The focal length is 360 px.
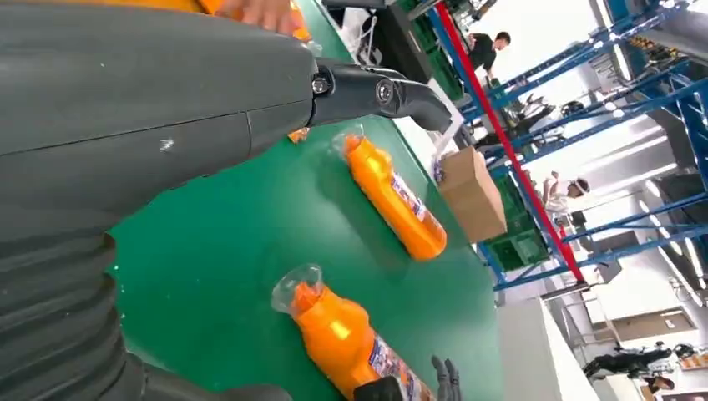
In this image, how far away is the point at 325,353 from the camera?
36.5cm

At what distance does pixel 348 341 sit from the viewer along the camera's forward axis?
14.47 inches

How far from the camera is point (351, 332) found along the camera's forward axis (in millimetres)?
371

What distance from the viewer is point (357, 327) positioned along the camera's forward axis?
0.38 metres

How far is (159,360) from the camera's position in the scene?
0.27 m

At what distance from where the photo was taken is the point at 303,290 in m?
0.37

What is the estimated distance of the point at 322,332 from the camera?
36.4 centimetres
